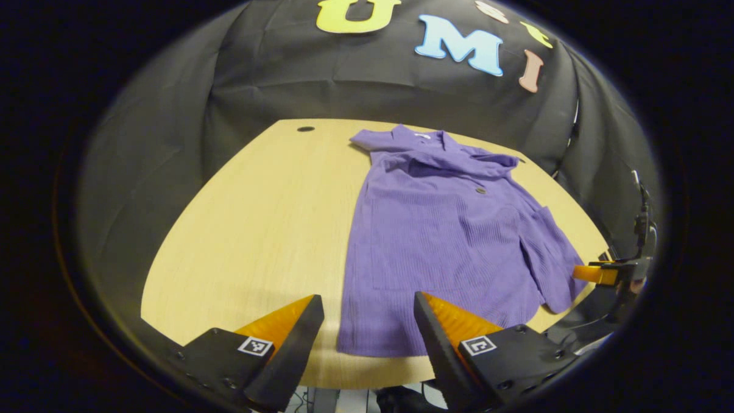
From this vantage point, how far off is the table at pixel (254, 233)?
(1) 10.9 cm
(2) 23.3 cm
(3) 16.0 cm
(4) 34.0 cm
(2)
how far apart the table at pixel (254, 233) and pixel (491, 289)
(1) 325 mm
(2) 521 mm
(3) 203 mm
(1)
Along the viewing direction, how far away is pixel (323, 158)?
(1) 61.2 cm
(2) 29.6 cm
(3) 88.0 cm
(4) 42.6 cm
(4)
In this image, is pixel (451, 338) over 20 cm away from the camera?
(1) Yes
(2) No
(2)
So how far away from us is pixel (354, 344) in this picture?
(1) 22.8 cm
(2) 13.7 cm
(2)
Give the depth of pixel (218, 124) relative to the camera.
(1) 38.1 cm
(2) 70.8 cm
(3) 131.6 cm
(2)
